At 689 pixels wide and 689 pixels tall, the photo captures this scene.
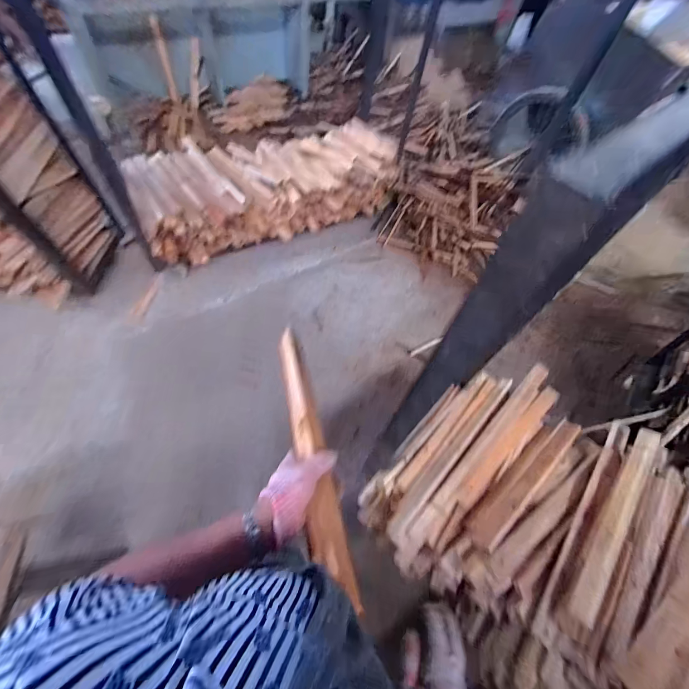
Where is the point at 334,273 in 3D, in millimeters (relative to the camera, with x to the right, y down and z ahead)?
(-67, -455, 2048)

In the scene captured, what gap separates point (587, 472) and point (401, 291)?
4.580 feet

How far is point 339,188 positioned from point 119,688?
200.6 centimetres

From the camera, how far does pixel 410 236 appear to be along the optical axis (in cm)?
227.7

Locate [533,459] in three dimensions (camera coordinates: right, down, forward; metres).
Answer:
(0.547, 0.331, 0.917)

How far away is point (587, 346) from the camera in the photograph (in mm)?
1876

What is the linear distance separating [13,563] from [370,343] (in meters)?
1.464

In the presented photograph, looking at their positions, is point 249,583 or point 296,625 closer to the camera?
point 296,625

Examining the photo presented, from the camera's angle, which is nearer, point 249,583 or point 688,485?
point 249,583

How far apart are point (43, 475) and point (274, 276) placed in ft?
4.800

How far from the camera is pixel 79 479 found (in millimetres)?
1346

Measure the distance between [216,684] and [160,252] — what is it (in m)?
1.842

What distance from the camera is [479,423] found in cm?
95.1

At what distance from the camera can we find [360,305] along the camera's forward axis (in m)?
1.846

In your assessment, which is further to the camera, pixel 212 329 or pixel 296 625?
pixel 212 329

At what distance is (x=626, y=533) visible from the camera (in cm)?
72.4

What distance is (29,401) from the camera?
1554mm

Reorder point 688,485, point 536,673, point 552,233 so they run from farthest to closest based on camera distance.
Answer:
point 688,485 > point 536,673 > point 552,233

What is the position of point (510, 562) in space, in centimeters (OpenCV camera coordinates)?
(38.7, 50.6, 73.7)

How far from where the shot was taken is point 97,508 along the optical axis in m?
1.311

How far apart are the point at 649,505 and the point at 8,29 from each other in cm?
264.6

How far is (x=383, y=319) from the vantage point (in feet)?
6.000

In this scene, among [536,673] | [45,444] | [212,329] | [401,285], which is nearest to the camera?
[536,673]
